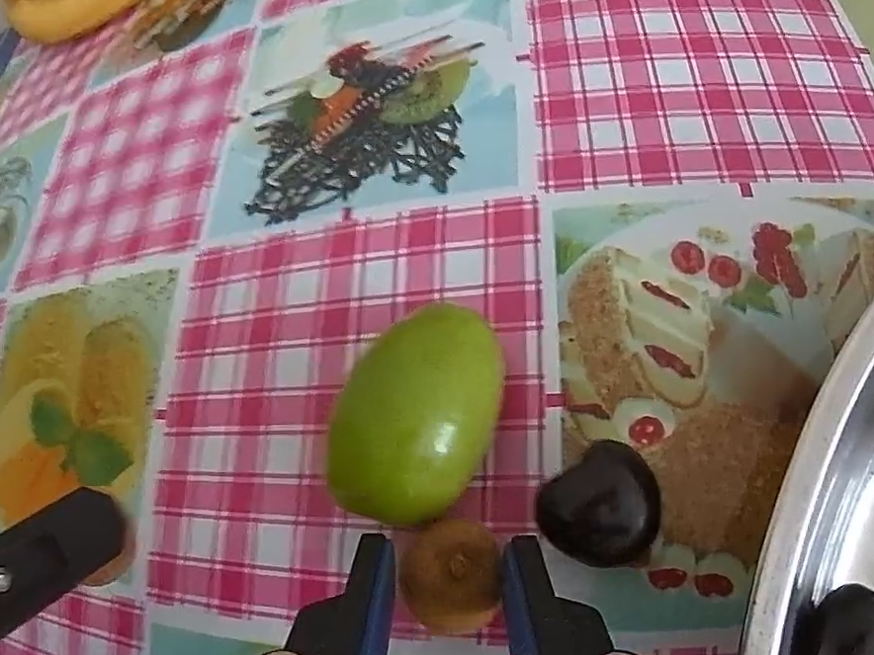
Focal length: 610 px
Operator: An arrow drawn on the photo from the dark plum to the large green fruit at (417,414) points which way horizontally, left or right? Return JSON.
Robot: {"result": "left"}
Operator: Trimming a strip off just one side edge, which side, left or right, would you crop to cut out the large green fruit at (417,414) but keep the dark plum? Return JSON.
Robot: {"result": "left"}
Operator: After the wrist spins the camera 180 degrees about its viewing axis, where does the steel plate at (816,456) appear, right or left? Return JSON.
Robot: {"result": "left"}
